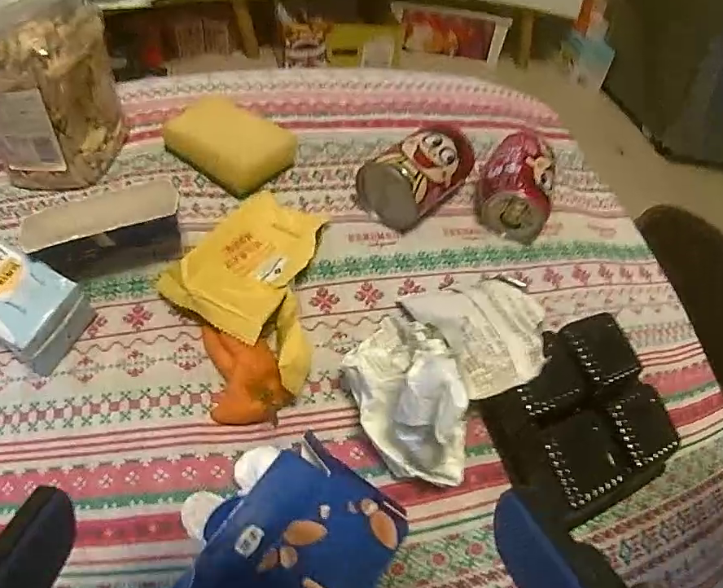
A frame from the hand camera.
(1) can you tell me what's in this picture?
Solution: a table with a patterned red, green and white cloth holds a mix of things like cans, a sponge, a big jar, wrappers and some boxes, with gripper fingers at the bottom edge.
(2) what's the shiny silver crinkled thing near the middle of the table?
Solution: it's a crumpled foil wrapper.
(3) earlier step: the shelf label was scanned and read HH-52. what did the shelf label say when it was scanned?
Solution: the shelf label read HH-52.
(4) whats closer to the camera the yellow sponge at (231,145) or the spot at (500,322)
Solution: The spot at (500,322)
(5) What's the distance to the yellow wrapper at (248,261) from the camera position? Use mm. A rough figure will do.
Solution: 297mm
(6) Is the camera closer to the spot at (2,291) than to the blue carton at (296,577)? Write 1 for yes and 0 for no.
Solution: 0
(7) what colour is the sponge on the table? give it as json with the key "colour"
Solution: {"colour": "yellow"}
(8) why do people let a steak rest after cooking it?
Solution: resting helps the meat hold on to its juices when you cut it.
